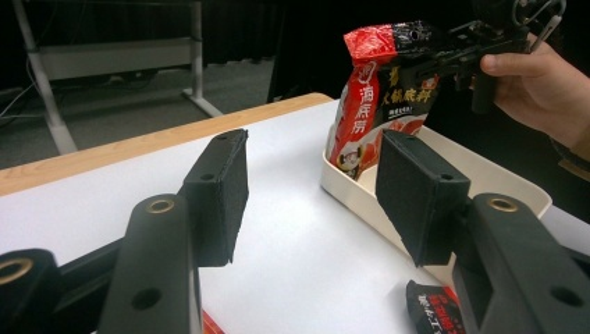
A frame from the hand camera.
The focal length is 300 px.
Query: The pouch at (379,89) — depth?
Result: Approximately 34.1 centimetres.
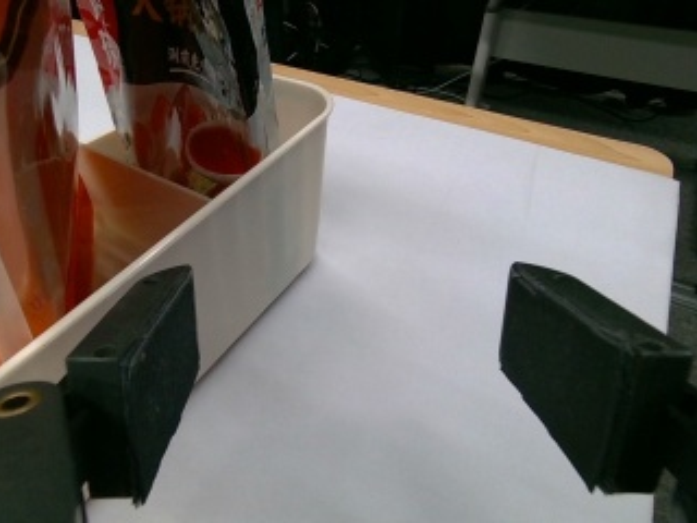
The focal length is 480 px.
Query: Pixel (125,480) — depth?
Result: Approximately 6.4 centimetres.
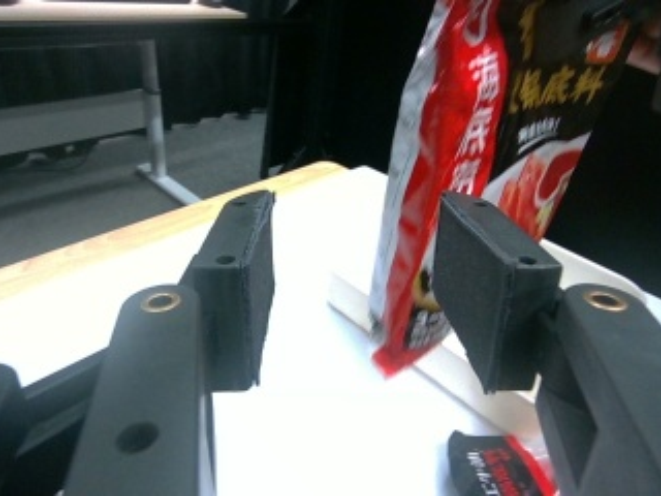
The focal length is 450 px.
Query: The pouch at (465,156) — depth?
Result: Approximately 17.3 centimetres.
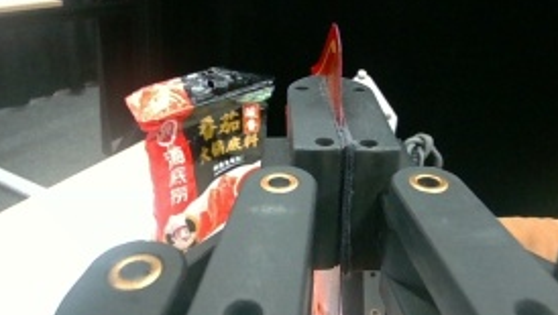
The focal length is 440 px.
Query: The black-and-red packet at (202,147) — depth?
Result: Approximately 44.0 centimetres.
